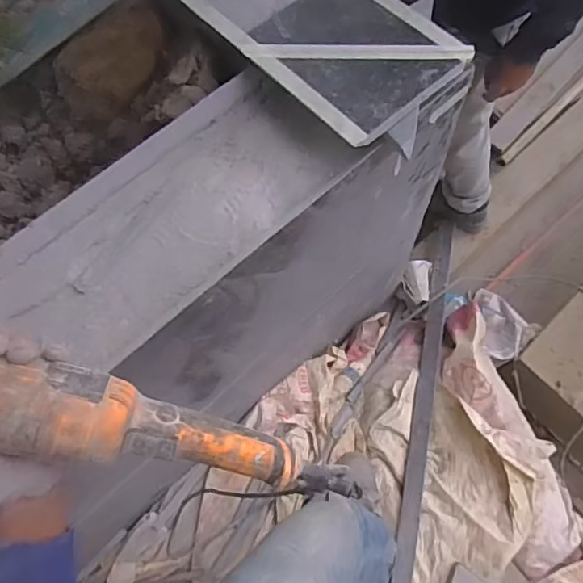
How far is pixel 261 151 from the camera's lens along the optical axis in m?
0.754

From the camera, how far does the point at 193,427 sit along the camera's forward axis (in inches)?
16.24

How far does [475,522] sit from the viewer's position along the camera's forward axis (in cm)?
127.7

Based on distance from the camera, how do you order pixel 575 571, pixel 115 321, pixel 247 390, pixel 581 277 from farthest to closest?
pixel 581 277 > pixel 575 571 > pixel 247 390 > pixel 115 321

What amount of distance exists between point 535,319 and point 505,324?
0.534ft

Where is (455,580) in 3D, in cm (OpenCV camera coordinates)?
(34.9, 61.4, 123.6)

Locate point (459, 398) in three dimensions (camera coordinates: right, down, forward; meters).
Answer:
(0.407, 0.256, 1.363)

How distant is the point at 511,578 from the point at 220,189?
1126 millimetres

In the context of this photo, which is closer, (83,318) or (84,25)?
(83,318)

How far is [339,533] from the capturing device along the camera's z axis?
759 millimetres

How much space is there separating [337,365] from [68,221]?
906 millimetres

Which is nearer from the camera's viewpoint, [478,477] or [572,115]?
[478,477]

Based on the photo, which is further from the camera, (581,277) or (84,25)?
(581,277)

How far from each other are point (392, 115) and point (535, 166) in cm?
119.3

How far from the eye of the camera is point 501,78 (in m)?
0.989

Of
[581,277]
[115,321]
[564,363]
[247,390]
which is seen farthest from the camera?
[581,277]

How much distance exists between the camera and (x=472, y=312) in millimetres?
1440

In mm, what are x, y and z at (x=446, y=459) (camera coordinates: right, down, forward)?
(366, 396, 1348)

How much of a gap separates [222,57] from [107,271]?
0.353 m

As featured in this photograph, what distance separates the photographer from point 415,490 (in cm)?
131.9

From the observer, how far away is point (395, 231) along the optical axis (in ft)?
3.621

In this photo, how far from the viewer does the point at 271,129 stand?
29.73 inches

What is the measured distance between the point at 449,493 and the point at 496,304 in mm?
643
